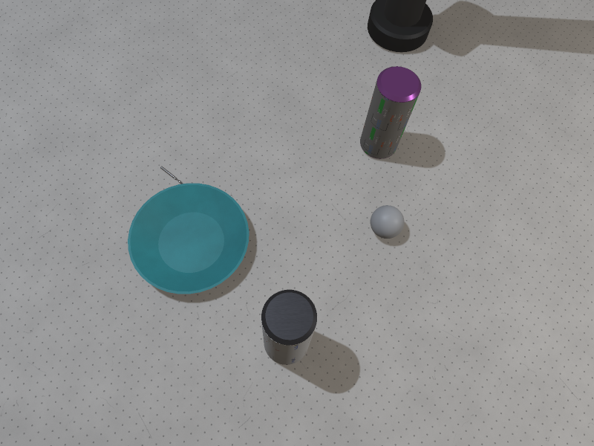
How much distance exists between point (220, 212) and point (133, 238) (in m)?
0.112

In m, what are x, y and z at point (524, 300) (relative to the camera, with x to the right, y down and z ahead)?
(0.285, 0.097, 0.617)

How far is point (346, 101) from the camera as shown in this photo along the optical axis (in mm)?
731

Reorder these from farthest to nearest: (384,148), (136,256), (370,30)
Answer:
1. (370,30)
2. (384,148)
3. (136,256)

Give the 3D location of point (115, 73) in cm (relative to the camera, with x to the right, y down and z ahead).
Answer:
(-27.1, -22.3, 73.4)

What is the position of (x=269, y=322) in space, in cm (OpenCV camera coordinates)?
(-2.5, 9.2, 45.8)

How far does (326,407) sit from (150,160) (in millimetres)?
395

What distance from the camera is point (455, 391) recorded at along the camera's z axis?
1.866ft

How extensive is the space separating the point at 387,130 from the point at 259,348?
313 mm

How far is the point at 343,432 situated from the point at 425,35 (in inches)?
22.91

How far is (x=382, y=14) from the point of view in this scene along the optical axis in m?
0.758

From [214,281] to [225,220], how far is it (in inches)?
3.41

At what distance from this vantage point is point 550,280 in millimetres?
629

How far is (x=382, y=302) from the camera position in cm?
60.8

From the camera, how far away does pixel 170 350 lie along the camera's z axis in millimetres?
574

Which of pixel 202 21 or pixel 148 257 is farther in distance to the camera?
pixel 202 21

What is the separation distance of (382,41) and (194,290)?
476 mm

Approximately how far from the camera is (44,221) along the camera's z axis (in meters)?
0.633

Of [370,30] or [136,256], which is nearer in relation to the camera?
[136,256]

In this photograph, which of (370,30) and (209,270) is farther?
(370,30)

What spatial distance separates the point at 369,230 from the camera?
2.124 ft

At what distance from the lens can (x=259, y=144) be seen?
69.4 cm

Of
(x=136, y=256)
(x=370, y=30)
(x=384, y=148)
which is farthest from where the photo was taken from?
(x=370, y=30)
